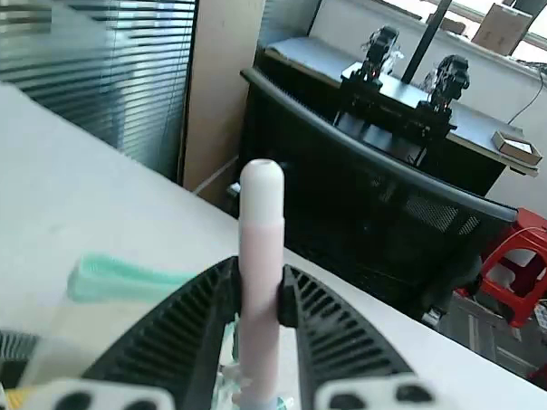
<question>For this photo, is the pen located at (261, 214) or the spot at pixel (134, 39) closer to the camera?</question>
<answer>the pen located at (261, 214)</answer>
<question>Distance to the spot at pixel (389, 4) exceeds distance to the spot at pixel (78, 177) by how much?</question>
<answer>123.9 centimetres</answer>
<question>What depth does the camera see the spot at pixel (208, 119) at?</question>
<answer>143.8 centimetres</answer>
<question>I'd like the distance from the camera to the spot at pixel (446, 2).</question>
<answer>133.4 centimetres</answer>
